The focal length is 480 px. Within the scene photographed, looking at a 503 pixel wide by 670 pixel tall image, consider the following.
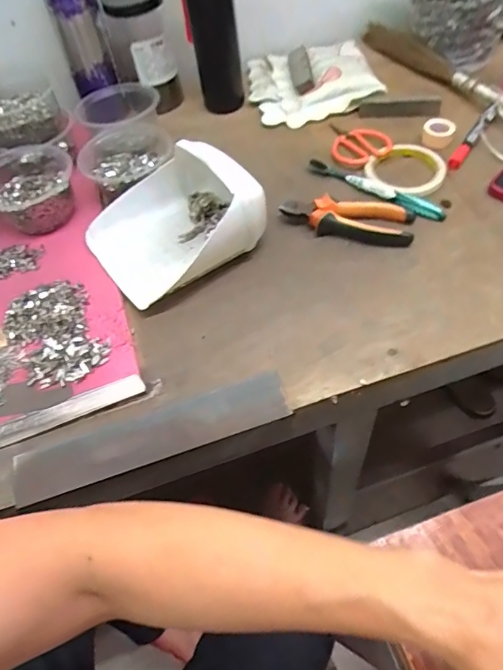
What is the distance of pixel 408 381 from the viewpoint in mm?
472

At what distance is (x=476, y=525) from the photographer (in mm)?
403

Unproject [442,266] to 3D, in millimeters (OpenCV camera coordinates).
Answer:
(205, -73, 514)

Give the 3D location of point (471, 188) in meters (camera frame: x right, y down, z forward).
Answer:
(0.265, -0.177, 0.577)

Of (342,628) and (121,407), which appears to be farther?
(121,407)

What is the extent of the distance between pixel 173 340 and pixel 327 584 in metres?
0.30

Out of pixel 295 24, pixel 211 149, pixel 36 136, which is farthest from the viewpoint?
pixel 295 24

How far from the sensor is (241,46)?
0.69 m

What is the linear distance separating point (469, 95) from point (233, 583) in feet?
2.28

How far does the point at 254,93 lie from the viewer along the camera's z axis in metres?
0.73

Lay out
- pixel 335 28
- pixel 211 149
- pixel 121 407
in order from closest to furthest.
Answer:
pixel 121 407, pixel 211 149, pixel 335 28

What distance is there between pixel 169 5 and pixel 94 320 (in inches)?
18.12

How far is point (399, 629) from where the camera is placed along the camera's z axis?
243 millimetres

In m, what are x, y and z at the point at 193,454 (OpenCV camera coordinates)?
(-0.052, 0.107, 0.431)

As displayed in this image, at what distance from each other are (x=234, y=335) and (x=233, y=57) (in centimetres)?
44.5

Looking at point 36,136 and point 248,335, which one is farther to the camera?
point 36,136

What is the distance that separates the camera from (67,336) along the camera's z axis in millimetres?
488

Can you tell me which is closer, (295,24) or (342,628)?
(342,628)

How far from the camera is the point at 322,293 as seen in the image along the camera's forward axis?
0.51 metres

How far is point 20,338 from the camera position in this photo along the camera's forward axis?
19.54 inches

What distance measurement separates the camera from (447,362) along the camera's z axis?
46.3cm

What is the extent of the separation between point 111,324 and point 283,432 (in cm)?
20.8

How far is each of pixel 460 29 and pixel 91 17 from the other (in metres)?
0.51
